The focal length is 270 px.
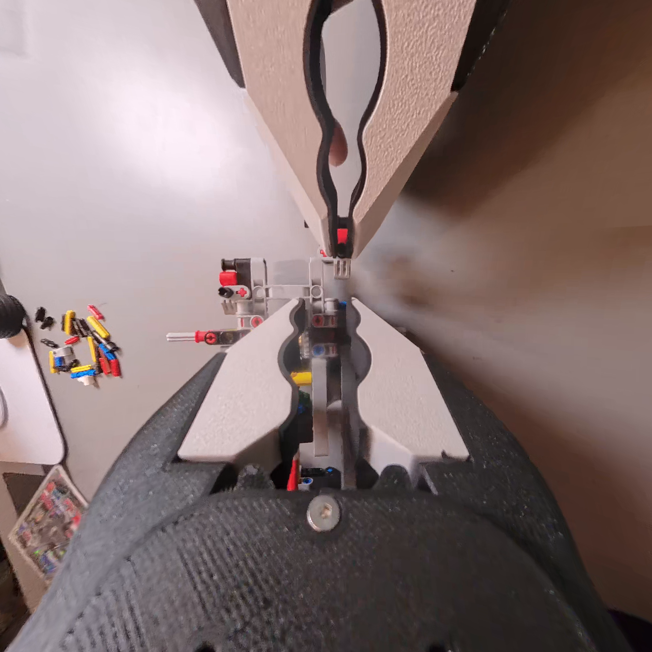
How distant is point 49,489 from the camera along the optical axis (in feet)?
1.037

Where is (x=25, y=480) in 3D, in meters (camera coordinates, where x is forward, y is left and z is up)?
(0.329, 0.361, -0.185)

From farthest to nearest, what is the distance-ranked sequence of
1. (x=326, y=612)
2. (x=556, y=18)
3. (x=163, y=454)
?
(x=556, y=18) → (x=163, y=454) → (x=326, y=612)

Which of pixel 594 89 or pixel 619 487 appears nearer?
pixel 594 89

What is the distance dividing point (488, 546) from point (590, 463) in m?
0.161

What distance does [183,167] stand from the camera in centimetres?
18.7

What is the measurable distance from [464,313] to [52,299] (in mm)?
345

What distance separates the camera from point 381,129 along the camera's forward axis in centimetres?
8.2

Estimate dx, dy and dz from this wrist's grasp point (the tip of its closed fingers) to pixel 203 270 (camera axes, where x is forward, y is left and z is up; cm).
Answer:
(4.6, 8.9, 2.6)

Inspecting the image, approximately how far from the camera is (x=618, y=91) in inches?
4.66

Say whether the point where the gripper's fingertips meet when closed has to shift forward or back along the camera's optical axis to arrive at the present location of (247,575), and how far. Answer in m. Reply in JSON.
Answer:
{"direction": "back", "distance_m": 0.110}

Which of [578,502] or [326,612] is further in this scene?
[578,502]

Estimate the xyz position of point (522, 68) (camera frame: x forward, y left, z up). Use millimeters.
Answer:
(126, -90, 118)

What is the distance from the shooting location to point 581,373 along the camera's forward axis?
5.64 inches

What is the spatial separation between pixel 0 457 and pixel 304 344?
1.463 ft

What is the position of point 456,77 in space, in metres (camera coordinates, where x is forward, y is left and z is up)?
(0.072, -0.034, 0.065)

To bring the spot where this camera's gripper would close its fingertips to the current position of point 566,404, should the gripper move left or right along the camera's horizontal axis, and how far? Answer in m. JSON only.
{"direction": "right", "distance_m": 0.130}

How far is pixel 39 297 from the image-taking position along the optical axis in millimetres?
257

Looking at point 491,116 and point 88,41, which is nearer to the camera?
point 491,116

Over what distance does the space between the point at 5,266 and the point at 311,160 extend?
13.68 inches

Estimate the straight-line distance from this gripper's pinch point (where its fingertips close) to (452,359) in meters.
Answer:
0.082

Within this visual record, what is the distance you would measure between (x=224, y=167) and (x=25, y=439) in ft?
1.228

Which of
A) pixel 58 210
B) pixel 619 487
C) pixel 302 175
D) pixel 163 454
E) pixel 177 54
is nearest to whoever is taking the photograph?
pixel 163 454

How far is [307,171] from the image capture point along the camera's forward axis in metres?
0.093

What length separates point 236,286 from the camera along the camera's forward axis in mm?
143

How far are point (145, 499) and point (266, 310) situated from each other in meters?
0.100

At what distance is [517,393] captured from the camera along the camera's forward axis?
0.154 m
